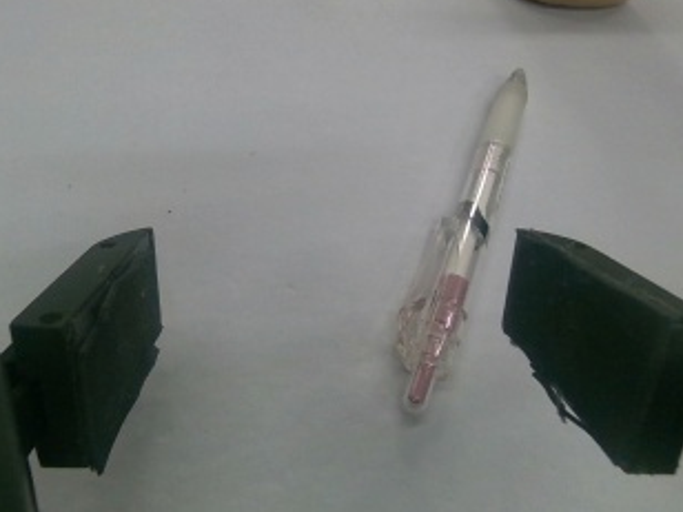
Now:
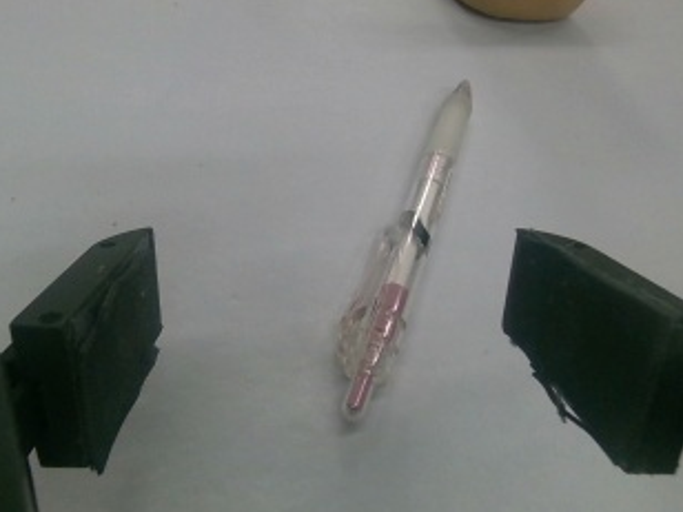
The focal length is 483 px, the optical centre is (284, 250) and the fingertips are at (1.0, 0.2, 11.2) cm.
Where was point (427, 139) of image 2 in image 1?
[482, 129]
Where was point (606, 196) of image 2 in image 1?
[670, 188]
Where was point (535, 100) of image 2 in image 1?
[592, 89]
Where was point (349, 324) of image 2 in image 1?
[407, 315]
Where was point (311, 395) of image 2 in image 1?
[371, 387]
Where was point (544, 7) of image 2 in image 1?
out of view
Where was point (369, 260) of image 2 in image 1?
[425, 251]
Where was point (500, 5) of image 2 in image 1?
out of view
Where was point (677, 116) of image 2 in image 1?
out of view
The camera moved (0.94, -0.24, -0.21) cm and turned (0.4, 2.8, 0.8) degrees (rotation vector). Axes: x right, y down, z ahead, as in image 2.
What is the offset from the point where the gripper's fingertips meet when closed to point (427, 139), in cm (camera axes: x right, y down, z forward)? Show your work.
Same point in image 1: (482, 129)
Lens distortion: small
Without the rotation = (482, 129) rotated by (-0.4, -2.8, -0.8) degrees = (453, 132)
Parallax in x = 453 - 427 = 26 px
Pixels from centre = 453 - 284 = 169 px
Depth = (focal length * move right - pixels from centre * move ahead) / parallax = (483 * 0.94 - 169 * (-0.21)) / 26 = (454.02 - (-35.49)) / 26 = 489.51 / 26 = 18.8 cm
Right of the camera = (x - centre x) * depth / focal length = (427 - 284) * 18.8 / 483 = 5.6 cm
Down from the camera = (y - centre y) * depth / focal length = (139 - 250) * 18.8 / 483 = -4.3 cm
From the fingertips = (right, down, depth) - fingertips = (5.6, -4.3, 18.8) - (1.0, 0.2, 11.2) = (4.6, -4.5, 7.6) cm
Between the fingers? no
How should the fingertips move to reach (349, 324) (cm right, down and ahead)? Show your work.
Same point in image 1: (407, 315)
Lens distortion: small
Without the rotation = (407, 315) rotated by (-0.4, -2.8, -0.8) degrees = (383, 316)
Parallax in x = 383 - 349 = 34 px
Pixels from centre = 383 - 284 = 99 px
Depth = (focal length * move right - pixels from centre * move ahead) / parallax = (483 * 0.94 - 99 * (-0.21)) / 34 = (454.02 - (-20.79)) / 34 = 474.81 / 34 = 14.0 cm
Right of the camera = (x - centre x) * depth / focal length = (349 - 284) * 14.0 / 483 = 1.9 cm
Down from the camera = (y - centre y) * depth / focal length = (324 - 250) * 14.0 / 483 = 2.1 cm
From the fingertips = (right, down, depth) - fingertips = (1.9, 2.1, 14.0) - (1.0, 0.2, 11.2) = (0.9, 1.9, 2.8) cm
Between the fingers? no
